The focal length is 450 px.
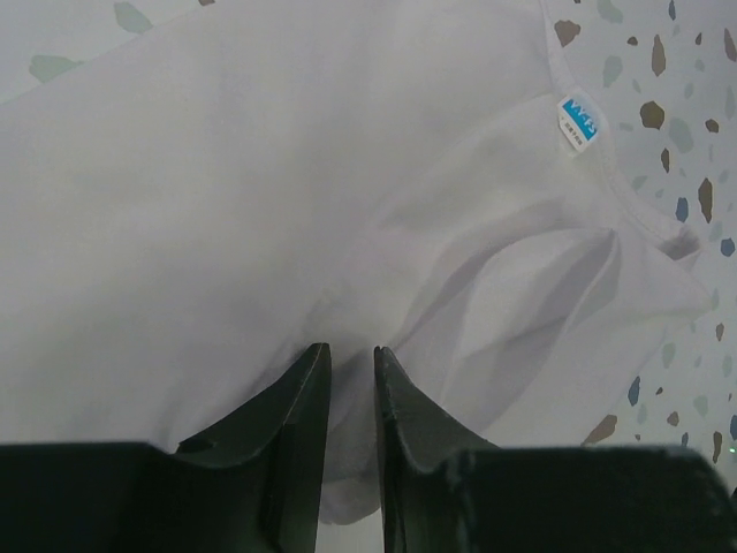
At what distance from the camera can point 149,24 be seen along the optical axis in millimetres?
139

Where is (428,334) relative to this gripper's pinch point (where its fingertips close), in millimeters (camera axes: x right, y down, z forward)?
(28, -4, 21)

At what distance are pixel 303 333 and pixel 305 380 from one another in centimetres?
4.7

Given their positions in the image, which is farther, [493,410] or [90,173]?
[493,410]

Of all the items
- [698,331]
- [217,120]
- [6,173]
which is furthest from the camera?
[698,331]

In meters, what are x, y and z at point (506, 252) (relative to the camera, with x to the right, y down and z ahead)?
(0.052, -0.011, 0.181)

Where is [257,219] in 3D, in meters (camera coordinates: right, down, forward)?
(-0.040, -0.020, 0.151)

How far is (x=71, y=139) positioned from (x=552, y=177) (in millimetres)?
184

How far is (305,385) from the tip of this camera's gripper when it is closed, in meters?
0.045

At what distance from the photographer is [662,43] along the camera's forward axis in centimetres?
25.0

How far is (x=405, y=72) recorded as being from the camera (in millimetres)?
176

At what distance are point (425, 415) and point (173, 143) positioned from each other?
11.6 cm

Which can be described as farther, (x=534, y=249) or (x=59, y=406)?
(x=534, y=249)

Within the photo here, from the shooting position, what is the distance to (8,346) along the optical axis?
12.4cm

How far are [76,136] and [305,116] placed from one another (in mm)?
72

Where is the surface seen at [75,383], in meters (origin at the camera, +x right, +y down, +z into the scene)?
(-0.088, 0.030, 0.130)

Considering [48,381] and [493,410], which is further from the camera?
[493,410]

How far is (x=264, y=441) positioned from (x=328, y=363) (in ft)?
0.219

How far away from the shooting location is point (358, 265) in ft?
0.524

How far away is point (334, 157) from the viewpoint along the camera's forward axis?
0.163 m

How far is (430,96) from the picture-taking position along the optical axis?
179mm

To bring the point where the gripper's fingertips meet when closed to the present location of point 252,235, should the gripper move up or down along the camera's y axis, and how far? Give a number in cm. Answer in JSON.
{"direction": "up", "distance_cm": 3.9}

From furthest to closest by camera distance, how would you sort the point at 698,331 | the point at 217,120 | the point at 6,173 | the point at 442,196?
the point at 698,331 > the point at 442,196 > the point at 217,120 > the point at 6,173

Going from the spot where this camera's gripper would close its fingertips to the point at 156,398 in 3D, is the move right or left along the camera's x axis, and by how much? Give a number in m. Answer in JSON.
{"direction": "left", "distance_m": 0.059}

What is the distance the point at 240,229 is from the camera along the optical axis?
0.149 metres

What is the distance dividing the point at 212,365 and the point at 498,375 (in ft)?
0.351

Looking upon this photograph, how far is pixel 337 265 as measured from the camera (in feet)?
0.517
